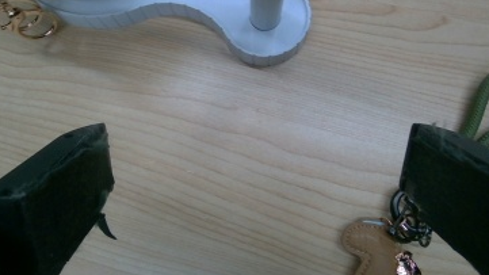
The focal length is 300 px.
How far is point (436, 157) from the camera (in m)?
0.072
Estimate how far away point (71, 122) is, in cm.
20.1
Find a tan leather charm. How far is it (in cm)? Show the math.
Pixel: (367, 241)
Endpoints: (355, 255), (396, 242)
Size in pixels = sqrt((396 - 355)**2 + (255 - 242)**2) = 43 px
Actual size ~ 2.5 cm
Distance = focal length * actual size / size in pixels = 300 * 2.5 / 43 = 17.4 cm
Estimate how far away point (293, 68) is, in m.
0.196
